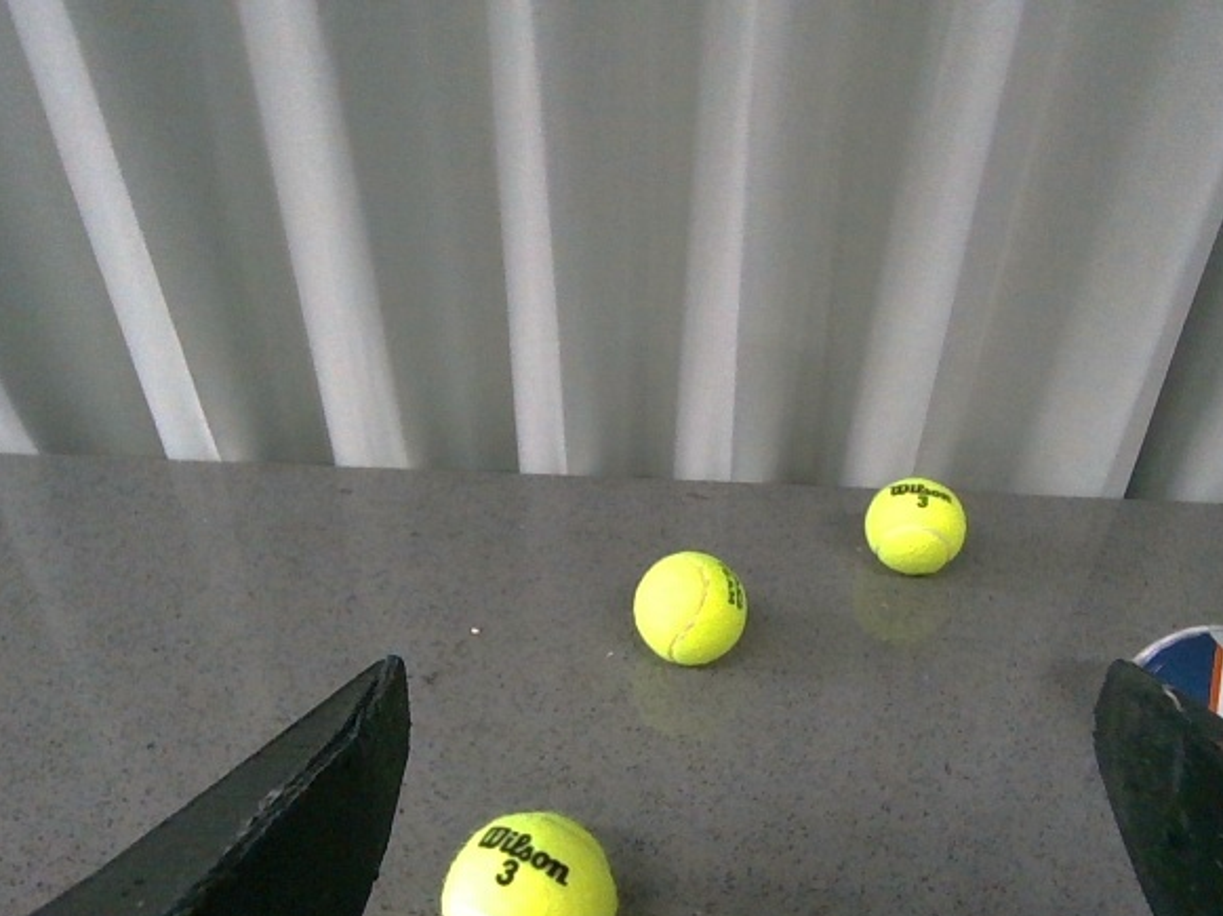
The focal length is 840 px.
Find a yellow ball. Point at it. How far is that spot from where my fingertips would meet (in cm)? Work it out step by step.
Where the fingertips would meet: at (741, 694), depth ≈ 10.2 cm
Yellow ball: at (527, 895), depth ≈ 31.0 cm
Forward = object depth − fingertip depth = 31.0 − 10.2 = 20.8 cm
Right of the fingertips ≈ -6.1 cm
Down from the fingertips ≈ 11.9 cm
Total distance = √(forward² + right² + down²) = √(20.8² + (-6.1)² + 11.9²) = 24.7 cm
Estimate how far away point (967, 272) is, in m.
0.616
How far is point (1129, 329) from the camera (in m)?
0.639
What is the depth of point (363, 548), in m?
0.603
